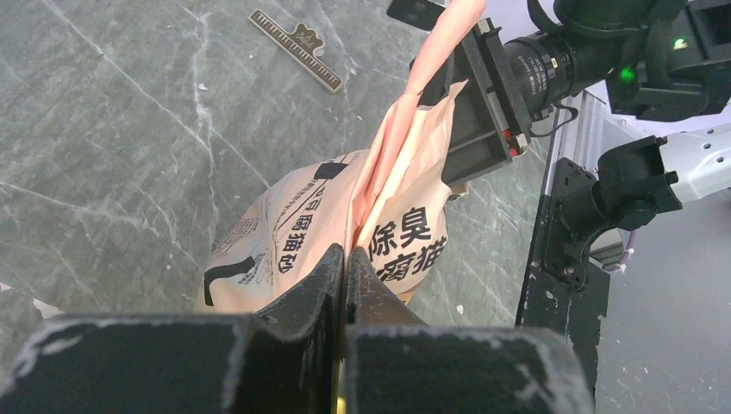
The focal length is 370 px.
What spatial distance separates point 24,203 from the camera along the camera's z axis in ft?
1.05

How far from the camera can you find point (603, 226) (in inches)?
18.55

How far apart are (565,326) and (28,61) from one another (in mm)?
659

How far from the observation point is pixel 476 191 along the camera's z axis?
497 mm

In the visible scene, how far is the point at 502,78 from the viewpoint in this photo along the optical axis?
0.810ft

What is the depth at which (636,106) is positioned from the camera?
281mm

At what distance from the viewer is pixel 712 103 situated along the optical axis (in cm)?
27.6

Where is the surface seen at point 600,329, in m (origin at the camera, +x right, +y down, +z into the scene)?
(0.303, 0.155, 0.473)

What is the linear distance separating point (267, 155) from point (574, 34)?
0.31m

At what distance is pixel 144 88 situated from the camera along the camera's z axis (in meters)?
0.40

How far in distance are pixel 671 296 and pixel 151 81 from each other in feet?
2.46

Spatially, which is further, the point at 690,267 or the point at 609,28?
the point at 690,267

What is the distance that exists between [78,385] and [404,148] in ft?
0.45

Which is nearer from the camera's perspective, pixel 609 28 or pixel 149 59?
pixel 609 28

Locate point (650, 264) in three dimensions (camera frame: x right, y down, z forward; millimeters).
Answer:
(430, 83, 554)

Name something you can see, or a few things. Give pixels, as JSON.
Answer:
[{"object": "printed bag", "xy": [285, 234]}]

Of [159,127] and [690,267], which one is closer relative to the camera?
[159,127]

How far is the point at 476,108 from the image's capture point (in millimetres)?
252
